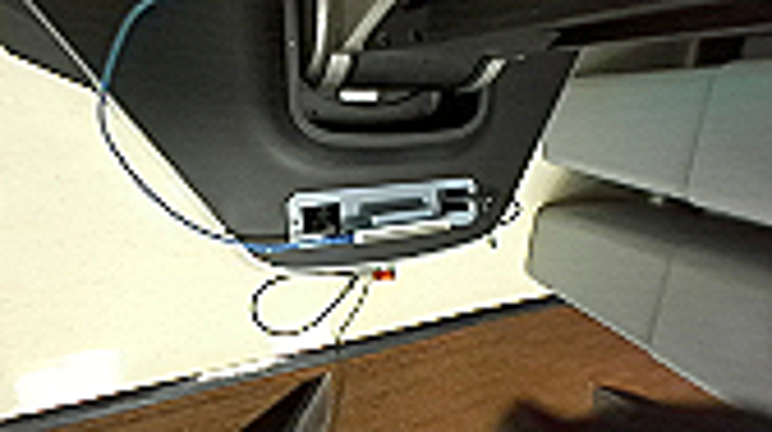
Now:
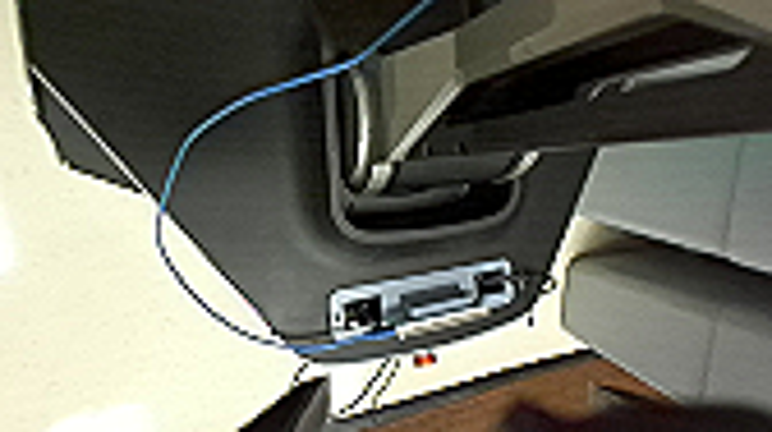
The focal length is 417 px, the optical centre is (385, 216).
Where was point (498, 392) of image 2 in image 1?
[464, 333]
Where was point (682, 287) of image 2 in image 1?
[642, 231]
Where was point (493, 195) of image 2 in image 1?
[461, 106]
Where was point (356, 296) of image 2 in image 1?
[315, 201]
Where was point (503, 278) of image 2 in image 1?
[466, 197]
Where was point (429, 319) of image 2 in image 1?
[389, 227]
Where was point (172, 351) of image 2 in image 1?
[132, 275]
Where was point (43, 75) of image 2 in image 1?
out of view
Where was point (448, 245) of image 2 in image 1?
[411, 158]
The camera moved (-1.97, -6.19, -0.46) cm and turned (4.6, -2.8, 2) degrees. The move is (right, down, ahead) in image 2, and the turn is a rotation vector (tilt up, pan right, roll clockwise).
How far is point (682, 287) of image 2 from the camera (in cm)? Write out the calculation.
Match in image 1: (642, 231)
Lens distortion: small
Corrected for the turn = (642, 231) rotated by (-4.6, 2.8, -2) degrees = (673, 256)
Shift in y = 256 − 287 = -31 px
Pixels from centre = 256 − 216 = 40 px
Depth = (focal length × move down − pixels from centre × move ahead) ÷ shift = (417 × (-6.19) − 40 × (-0.46)) ÷ (-31) = (-2581.23 − (-18.4)) ÷ (-31) = -2562.83 ÷ (-31) = 82.7 cm
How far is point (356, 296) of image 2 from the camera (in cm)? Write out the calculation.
Match in image 1: (315, 201)
Lens distortion: small
Corrected for the turn = (315, 201) rotated by (-4.6, 2.8, -2) degrees = (336, 237)
Shift in y = 237 − 296 = -59 px
Pixels from centre = 237 − 216 = 21 px
Depth = (focal length × move down − pixels from centre × move ahead) ÷ shift = (417 × (-6.19) − 21 × (-0.46)) ÷ (-59) = (-2581.23 − (-9.66)) ÷ (-59) = -2571.57 ÷ (-59) = 43.6 cm
